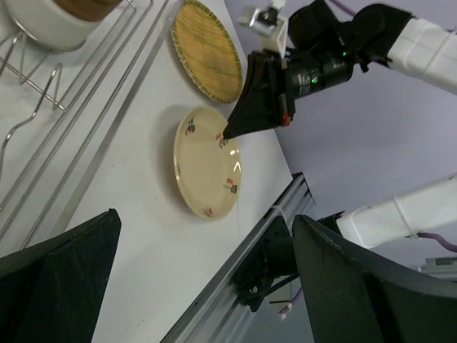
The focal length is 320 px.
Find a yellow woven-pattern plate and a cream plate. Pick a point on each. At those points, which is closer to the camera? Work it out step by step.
Yellow woven-pattern plate: pixel (205, 46), depth ≈ 53.9 cm
Cream plate: pixel (206, 159), depth ≈ 45.3 cm
Comparison: 45.3 < 53.9
Answer: cream plate
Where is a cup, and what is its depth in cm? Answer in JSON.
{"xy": [58, 14], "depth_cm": 25.7}
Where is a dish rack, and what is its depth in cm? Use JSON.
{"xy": [36, 106], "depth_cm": 29.4}
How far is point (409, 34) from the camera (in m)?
0.387
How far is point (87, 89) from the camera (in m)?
0.345
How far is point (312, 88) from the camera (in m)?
0.449
